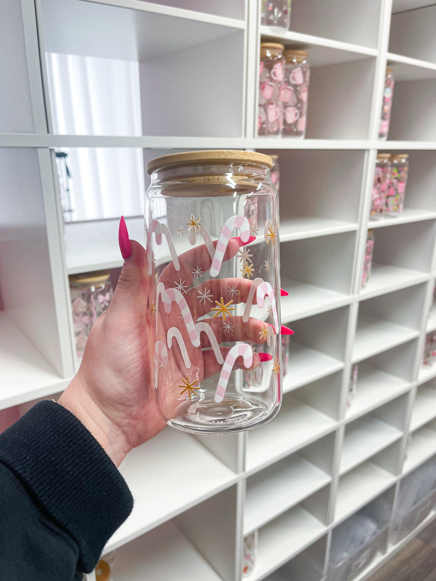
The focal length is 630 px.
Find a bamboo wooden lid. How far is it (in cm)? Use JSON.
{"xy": [208, 159], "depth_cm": 35.1}
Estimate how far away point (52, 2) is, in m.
0.49
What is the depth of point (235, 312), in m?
0.40
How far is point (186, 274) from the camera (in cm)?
39.1
